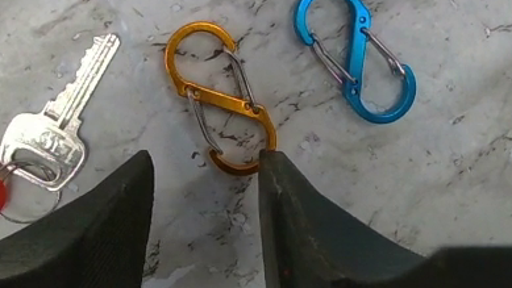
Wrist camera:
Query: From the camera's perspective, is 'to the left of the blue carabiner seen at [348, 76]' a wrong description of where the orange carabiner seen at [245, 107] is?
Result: no
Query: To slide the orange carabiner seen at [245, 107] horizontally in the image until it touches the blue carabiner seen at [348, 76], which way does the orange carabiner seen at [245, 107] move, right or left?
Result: right
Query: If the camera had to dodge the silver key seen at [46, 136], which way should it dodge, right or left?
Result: right
